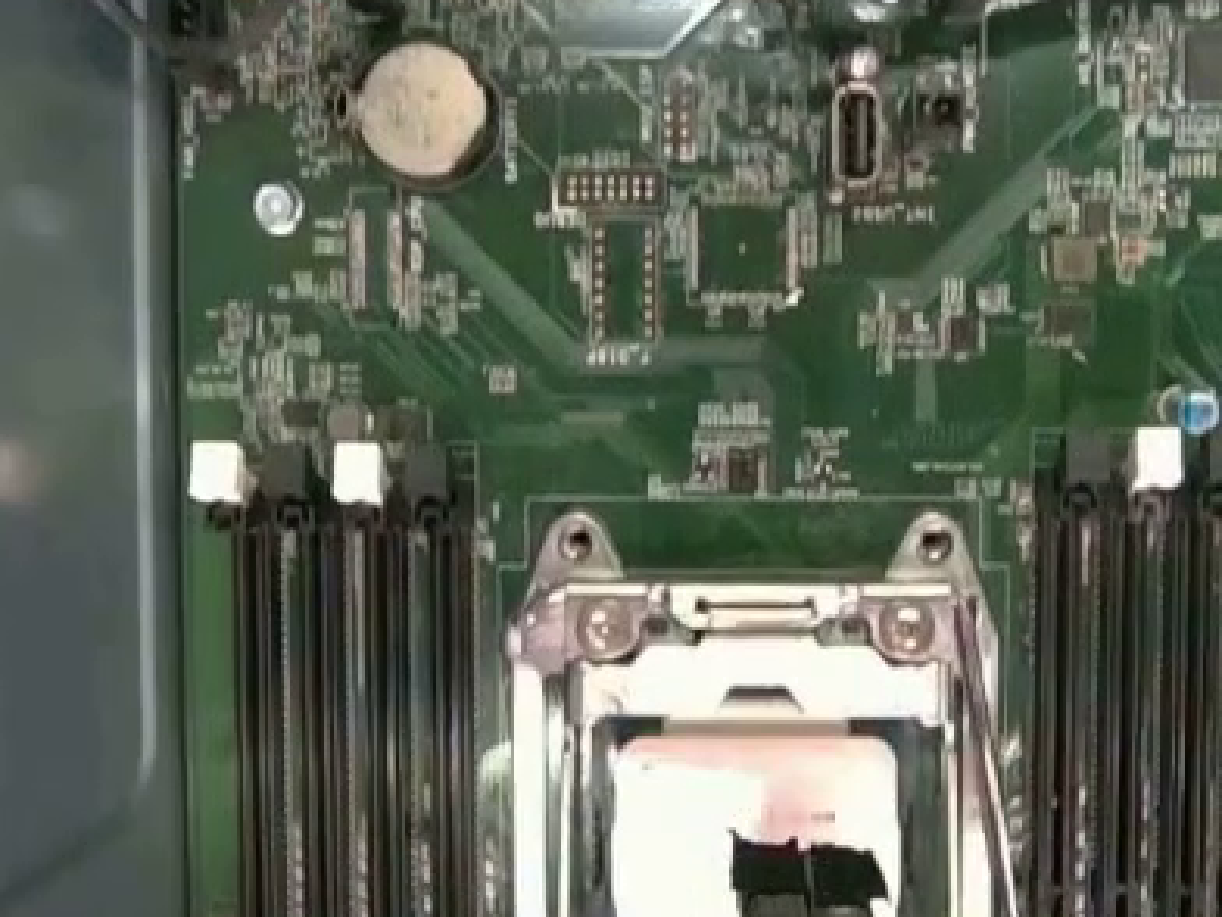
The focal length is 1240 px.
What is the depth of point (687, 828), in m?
0.19
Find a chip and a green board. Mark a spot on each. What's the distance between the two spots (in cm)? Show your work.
Chip: pixel (1217, 51), depth ≈ 19.3 cm
Green board: pixel (690, 332), depth ≈ 19.5 cm
Difference in the image plane ≈ 9.4 cm
Depth difference = 19.5 - 19.3 = 0.2 cm
Distance = sqrt(difference in the image plane^2 + depth difference^2) = sqrt(9.4^2 + 0.2^2) = 9.4 cm
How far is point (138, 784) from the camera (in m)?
0.19
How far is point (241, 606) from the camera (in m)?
0.19
